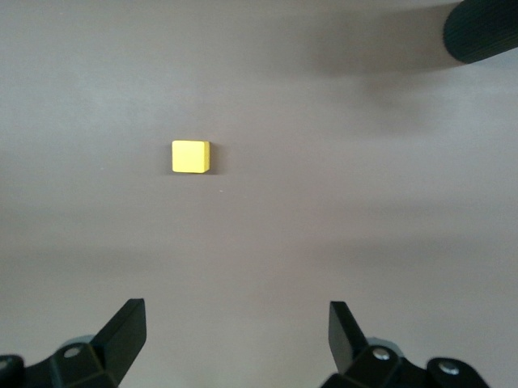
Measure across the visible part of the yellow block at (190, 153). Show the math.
Physical size ≈ 4.9 cm
Opposite edges: (190, 141), (190, 172)
Size in the image = 172 − 141 = 31 px
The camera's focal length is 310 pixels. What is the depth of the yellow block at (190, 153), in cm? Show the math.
Depth = focal length × physical size ÷ size in the image = 310 × 4.9 ÷ 31 = 49.0 cm
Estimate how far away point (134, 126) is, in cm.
53.2
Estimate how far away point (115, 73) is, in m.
0.516
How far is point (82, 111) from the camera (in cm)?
52.8
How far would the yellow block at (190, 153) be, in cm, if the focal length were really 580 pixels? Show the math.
Depth = focal length × physical size ÷ size in the image = 580 × 4.9 ÷ 31 = 91.7 cm
